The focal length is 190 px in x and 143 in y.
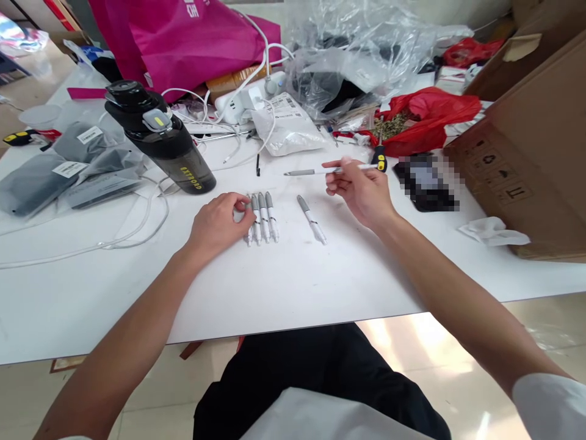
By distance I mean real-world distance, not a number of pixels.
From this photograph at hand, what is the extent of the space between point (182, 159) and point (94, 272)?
297mm

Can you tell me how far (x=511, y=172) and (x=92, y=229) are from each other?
79.0 centimetres

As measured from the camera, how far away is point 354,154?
1.584 feet

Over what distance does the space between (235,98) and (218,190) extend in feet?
1.030

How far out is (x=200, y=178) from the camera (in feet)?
1.234

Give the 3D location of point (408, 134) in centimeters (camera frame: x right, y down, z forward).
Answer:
(24.0, -23.6, 42.5)

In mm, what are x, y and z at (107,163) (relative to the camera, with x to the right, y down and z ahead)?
(-381, -153, 366)

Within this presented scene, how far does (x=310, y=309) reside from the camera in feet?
0.991

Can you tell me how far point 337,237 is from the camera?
364mm

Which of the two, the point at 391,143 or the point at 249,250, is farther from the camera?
the point at 391,143

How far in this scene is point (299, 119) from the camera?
45.0 cm

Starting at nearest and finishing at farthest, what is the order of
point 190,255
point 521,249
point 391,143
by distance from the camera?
point 190,255 → point 521,249 → point 391,143

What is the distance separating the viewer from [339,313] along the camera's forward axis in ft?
1.006

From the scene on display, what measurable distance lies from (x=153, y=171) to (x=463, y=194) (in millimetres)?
709

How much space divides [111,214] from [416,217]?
62.3 cm

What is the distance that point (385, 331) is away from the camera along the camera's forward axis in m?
0.977

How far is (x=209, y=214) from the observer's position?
0.299 metres

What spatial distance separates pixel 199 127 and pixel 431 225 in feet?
2.044

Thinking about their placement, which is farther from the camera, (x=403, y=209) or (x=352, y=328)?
(x=403, y=209)

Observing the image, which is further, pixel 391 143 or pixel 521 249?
pixel 391 143

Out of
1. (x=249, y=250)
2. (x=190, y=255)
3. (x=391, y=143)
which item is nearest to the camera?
(x=190, y=255)

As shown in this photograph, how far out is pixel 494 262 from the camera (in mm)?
381

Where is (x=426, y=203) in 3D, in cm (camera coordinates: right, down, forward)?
(28.2, -4.6, 43.0)
